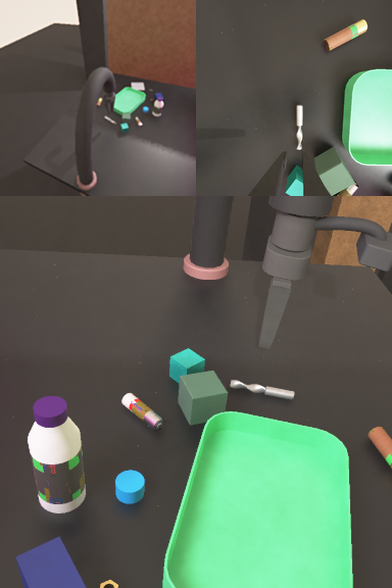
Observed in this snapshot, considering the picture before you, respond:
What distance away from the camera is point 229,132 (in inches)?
9.40

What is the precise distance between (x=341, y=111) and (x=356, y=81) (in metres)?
0.07

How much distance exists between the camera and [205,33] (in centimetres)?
21.7

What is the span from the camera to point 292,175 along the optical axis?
0.747 ft

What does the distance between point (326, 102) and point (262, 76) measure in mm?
133

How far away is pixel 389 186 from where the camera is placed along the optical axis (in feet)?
0.75

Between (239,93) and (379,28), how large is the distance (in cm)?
28.7

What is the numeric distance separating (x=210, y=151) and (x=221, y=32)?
0.778 feet

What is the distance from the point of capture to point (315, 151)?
23.1cm

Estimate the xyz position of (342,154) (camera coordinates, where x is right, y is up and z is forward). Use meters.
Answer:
(0.103, -0.119, 0.228)

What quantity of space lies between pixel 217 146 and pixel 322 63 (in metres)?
0.27

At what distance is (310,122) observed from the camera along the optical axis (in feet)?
0.73

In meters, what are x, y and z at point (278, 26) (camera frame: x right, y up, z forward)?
(-0.027, 0.129, 0.205)

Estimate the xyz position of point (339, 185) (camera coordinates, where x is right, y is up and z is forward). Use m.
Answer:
(0.079, -0.150, 0.185)

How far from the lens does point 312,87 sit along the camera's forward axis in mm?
215

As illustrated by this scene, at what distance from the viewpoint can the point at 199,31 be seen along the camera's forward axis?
217 mm

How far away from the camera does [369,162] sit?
0.20 m
